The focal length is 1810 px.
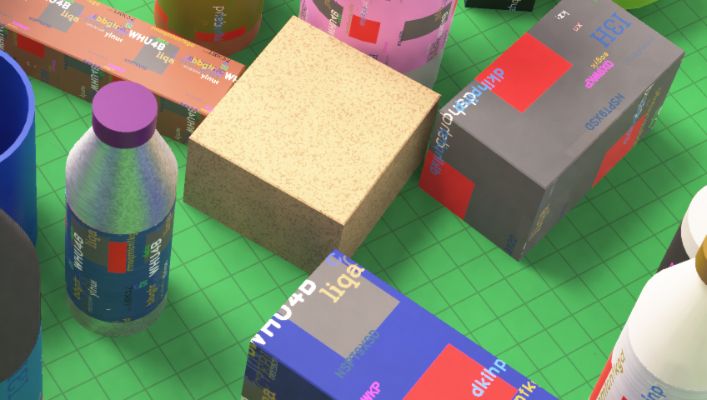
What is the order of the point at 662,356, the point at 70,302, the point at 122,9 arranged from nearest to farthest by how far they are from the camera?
the point at 662,356
the point at 70,302
the point at 122,9

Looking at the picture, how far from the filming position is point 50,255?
3.204 feet

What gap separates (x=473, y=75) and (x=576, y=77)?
100mm

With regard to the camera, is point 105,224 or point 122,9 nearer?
point 105,224

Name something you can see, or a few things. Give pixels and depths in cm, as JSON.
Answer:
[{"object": "box", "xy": [548, 121], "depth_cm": 98.2}]

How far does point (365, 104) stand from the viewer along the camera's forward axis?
38.85 inches

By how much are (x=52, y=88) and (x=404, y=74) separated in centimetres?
20.3

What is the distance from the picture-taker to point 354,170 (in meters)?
0.960

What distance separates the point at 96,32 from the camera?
1.023m

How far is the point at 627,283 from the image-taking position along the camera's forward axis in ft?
3.332

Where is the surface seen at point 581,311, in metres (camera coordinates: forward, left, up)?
(1.001, -0.126, -0.062)

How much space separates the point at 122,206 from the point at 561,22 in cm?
30.1

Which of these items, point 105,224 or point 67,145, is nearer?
point 105,224

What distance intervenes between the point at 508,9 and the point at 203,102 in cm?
22.4

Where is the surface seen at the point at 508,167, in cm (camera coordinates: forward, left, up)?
(96.5, -8.3, 1.8)

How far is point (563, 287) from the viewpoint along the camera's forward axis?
1.009 metres

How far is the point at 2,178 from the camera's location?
883 millimetres

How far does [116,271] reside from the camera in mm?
900
